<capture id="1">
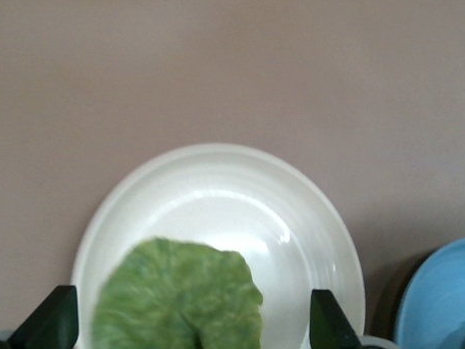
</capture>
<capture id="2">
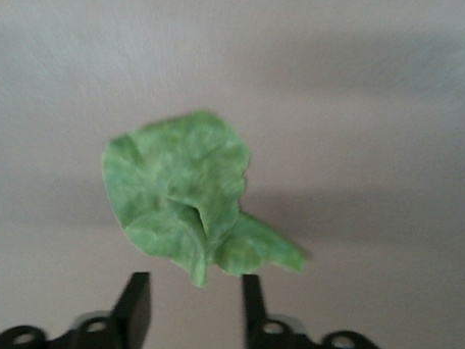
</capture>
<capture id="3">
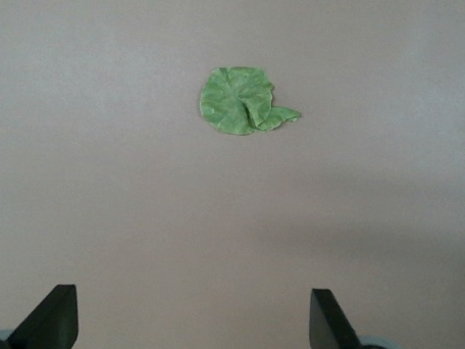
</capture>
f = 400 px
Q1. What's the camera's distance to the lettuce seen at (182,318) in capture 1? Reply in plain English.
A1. Roughly 0.254 meters from the viewpoint.

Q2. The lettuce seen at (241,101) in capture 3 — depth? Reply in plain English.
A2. Maybe 0.605 meters.

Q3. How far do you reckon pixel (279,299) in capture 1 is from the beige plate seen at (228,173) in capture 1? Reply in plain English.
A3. That's roughly 0.099 meters.

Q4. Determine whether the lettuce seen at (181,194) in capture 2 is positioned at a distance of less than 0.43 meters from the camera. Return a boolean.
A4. True

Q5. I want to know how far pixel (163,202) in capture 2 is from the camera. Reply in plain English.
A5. 0.254 meters.

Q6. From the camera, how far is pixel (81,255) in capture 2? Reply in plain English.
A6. The depth is 0.272 meters.

